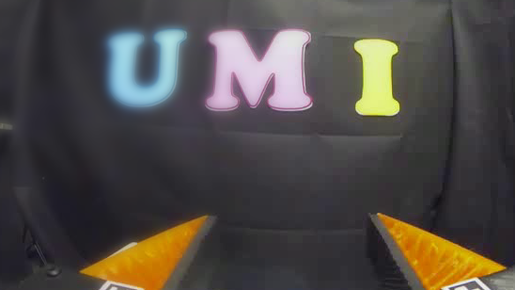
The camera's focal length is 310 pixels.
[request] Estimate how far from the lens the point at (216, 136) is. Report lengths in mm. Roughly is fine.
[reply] 999 mm.
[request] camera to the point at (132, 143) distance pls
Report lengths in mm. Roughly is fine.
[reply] 1018 mm.
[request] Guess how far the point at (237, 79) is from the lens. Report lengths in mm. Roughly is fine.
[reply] 995 mm.
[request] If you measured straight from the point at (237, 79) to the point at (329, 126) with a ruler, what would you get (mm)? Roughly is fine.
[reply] 352 mm.
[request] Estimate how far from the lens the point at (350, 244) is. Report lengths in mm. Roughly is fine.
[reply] 1021 mm.
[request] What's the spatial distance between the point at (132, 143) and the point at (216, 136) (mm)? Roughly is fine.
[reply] 307 mm.
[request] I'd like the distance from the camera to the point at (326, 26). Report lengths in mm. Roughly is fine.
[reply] 999 mm.
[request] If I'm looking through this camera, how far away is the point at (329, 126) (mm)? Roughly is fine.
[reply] 988 mm.
